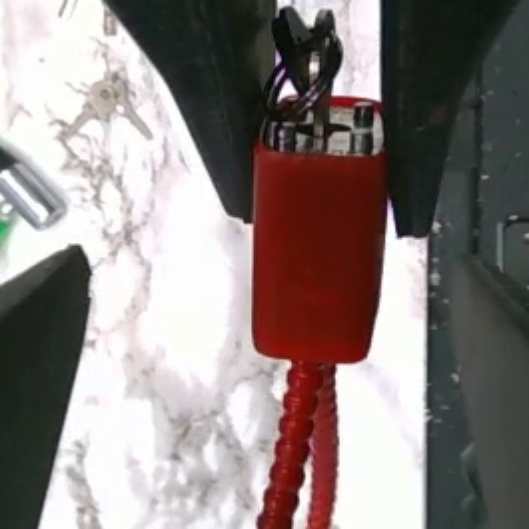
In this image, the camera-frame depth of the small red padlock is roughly 9.9 cm.
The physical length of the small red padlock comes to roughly 3.4 cm.
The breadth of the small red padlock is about 1.7 cm.
